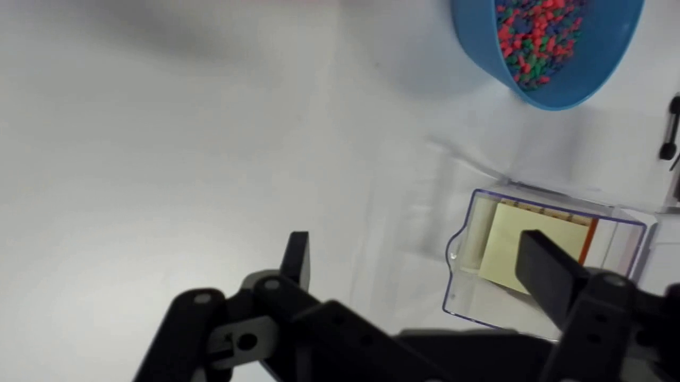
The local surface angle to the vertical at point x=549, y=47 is 80 deg.
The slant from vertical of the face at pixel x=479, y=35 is 25 deg.
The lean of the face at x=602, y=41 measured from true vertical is 28 deg.
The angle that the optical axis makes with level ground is 57 deg.
